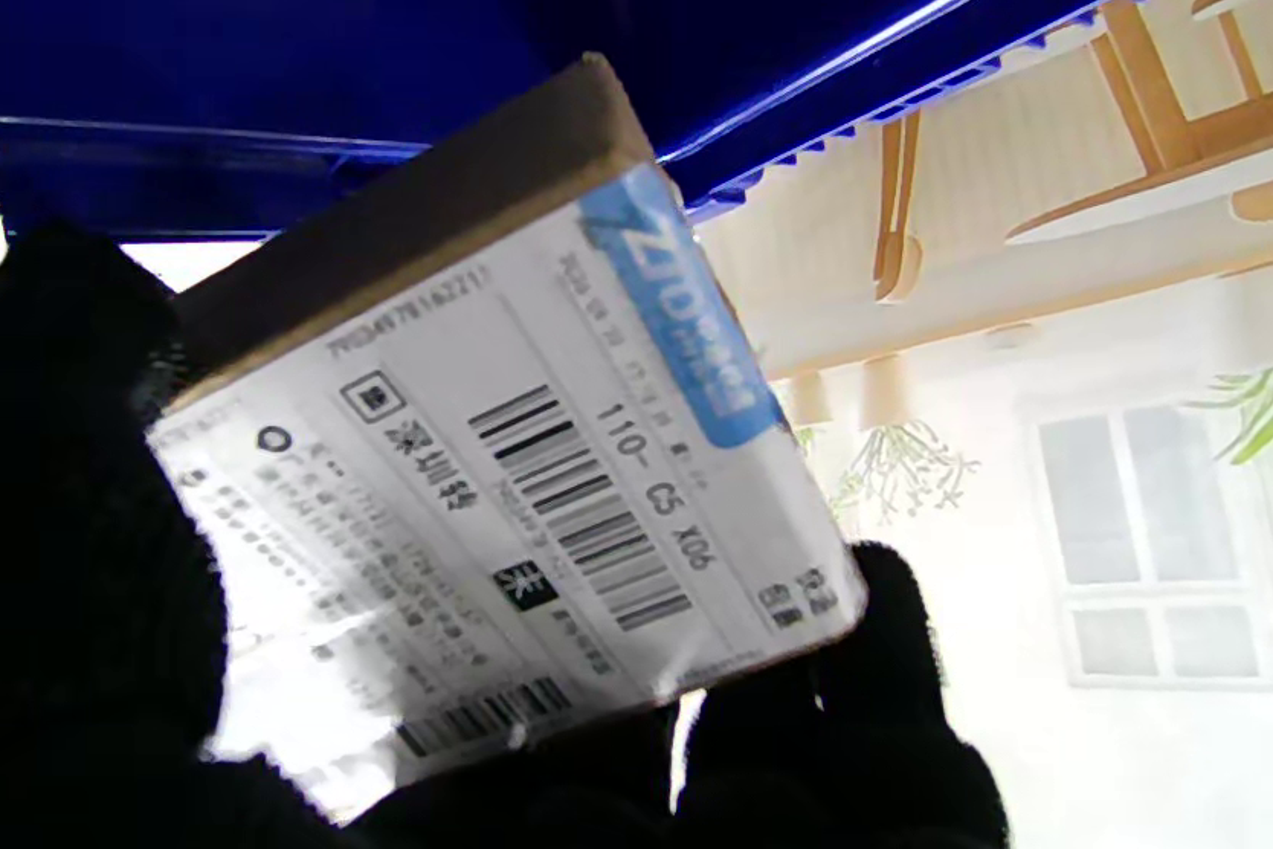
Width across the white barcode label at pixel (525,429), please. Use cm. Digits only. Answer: 1.0
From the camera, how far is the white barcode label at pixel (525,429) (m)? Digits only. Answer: 0.096
